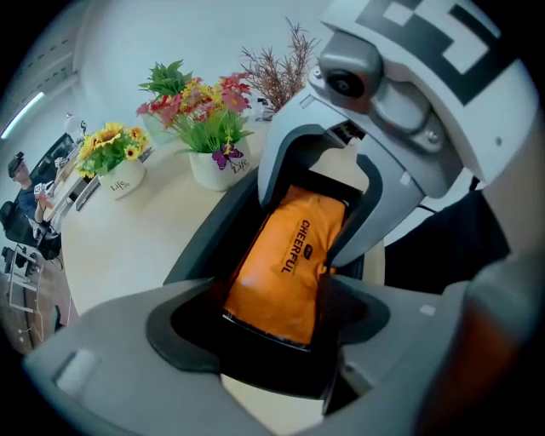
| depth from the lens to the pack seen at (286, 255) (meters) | 0.104 |
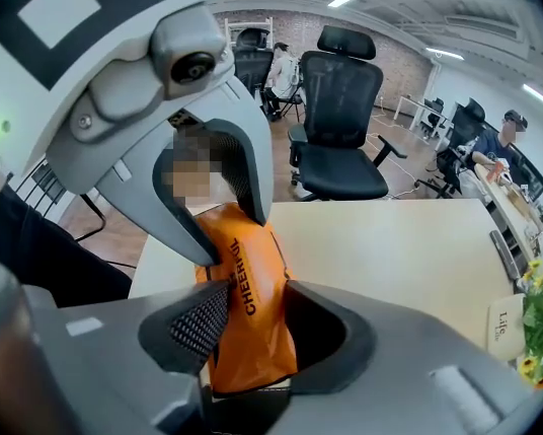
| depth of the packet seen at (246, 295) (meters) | 0.087 |
